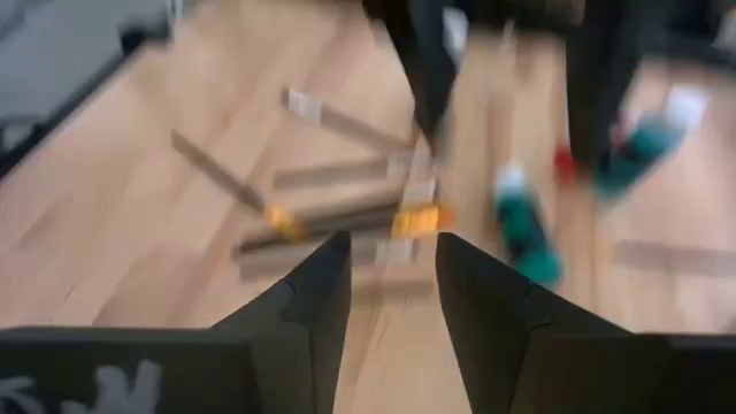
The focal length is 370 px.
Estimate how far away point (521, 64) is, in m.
0.452
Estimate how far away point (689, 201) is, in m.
0.345
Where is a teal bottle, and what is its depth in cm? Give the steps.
Location: (533, 253)
Opposite edges: (503, 238), (540, 223)
Apparent size = sqrt((540 - 503)^2 + (238 - 223)^2) = 40 px
Actual size: about 3.0 cm
Depth = focal length * actual size / apparent size = 370 * 3.0 / 40 = 27.8 cm
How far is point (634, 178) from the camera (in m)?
0.321
